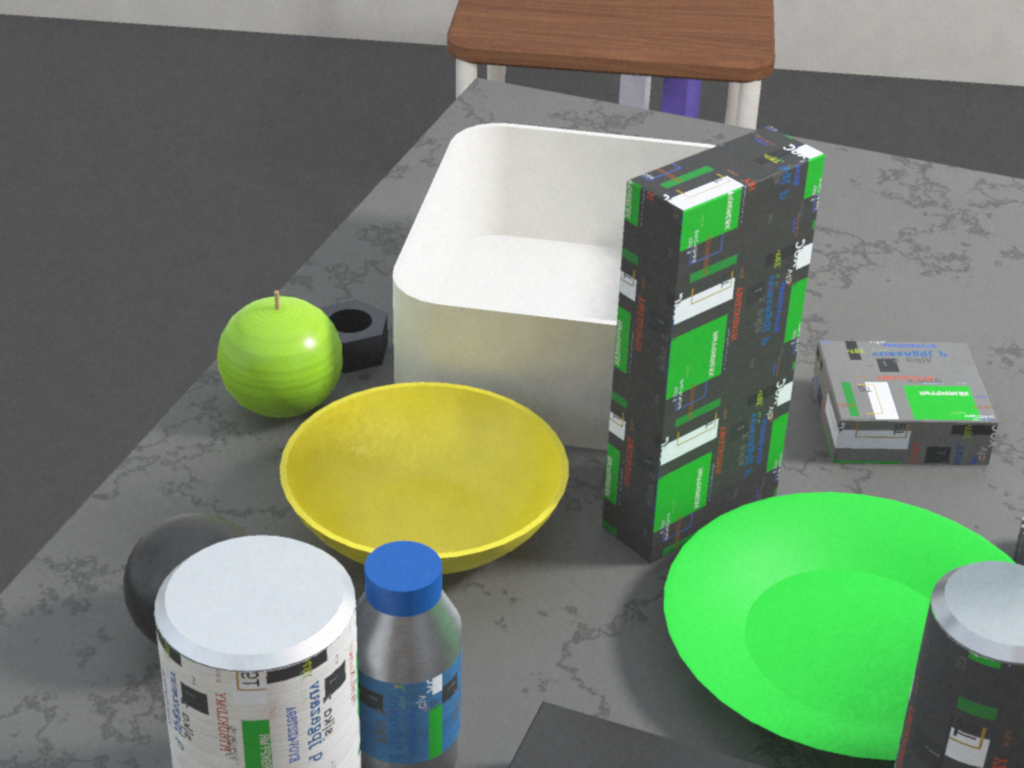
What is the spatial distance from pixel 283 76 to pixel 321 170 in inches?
14.96

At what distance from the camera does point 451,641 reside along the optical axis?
2.274 ft

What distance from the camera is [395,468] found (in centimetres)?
89.0

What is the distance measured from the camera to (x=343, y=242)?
1.08 metres

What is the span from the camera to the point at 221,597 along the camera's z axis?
654 mm

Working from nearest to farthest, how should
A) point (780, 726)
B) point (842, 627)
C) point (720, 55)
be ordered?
point (780, 726) < point (842, 627) < point (720, 55)

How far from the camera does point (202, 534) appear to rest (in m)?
0.76

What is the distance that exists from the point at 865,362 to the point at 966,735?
0.34 metres

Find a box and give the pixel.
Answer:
[903,403]

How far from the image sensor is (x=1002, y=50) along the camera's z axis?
10.901 ft

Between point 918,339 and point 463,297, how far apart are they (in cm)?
26.2

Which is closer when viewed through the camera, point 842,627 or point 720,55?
point 842,627

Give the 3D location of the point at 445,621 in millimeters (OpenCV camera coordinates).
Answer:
(-26, 93, 692)

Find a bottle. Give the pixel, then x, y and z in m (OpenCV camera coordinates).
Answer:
(407, 661), at (-0.040, 0.107, 0.684)

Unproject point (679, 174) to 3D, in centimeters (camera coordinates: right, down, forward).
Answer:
(7.2, -9.0, 75.9)

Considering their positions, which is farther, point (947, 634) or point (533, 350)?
point (533, 350)

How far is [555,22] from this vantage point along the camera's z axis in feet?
7.90

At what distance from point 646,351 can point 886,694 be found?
18.3cm

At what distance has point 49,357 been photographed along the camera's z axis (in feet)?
8.29
